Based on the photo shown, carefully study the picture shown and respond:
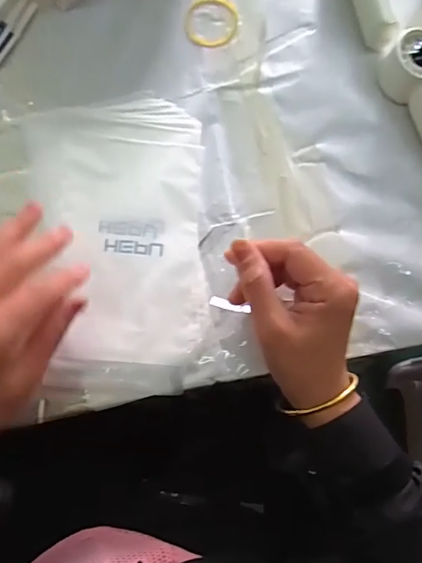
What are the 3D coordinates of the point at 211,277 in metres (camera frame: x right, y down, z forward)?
(0.001, 0.000, 0.398)

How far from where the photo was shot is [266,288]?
31.7cm

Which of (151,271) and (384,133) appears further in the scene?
(384,133)

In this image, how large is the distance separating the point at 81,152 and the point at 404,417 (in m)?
0.867

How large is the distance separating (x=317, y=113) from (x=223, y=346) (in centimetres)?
22.7

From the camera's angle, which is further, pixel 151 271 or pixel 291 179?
pixel 291 179

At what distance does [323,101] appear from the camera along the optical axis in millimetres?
456

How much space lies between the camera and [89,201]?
0.412 metres

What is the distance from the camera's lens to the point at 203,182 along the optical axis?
42.3 centimetres

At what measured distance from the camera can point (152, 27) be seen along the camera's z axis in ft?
1.556

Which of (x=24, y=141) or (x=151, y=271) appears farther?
(x=24, y=141)

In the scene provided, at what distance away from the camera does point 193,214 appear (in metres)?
0.413

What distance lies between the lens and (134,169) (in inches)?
16.73

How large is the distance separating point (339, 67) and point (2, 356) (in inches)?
14.91

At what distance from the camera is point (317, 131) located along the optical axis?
45.0 cm

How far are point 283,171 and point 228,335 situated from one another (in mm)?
154

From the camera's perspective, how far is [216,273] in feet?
1.313

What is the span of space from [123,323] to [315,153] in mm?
224

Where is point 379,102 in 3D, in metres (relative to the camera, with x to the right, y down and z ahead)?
(0.150, -0.152, 0.456)

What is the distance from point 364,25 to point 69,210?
0.308 m

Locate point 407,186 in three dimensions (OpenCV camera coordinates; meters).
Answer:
(0.175, -0.079, 0.439)
